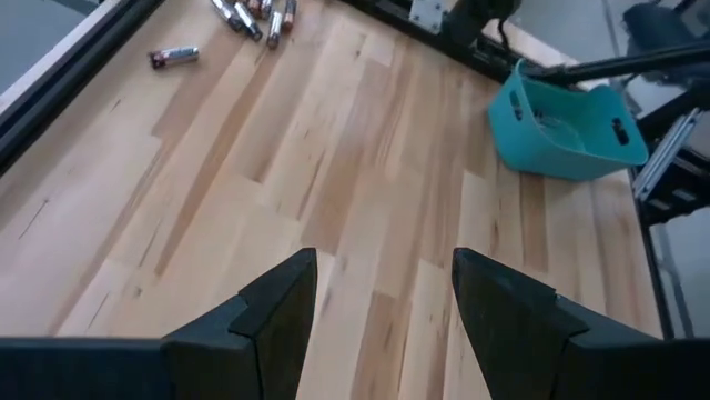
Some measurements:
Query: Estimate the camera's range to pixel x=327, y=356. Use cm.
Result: around 30.8 cm
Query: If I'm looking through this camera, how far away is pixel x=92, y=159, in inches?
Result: around 12.1 in
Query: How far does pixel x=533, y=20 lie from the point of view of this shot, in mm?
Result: around 2527 mm
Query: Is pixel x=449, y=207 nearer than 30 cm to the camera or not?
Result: no
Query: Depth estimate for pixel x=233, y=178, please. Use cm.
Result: around 34.7 cm
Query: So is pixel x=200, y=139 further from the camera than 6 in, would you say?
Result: yes
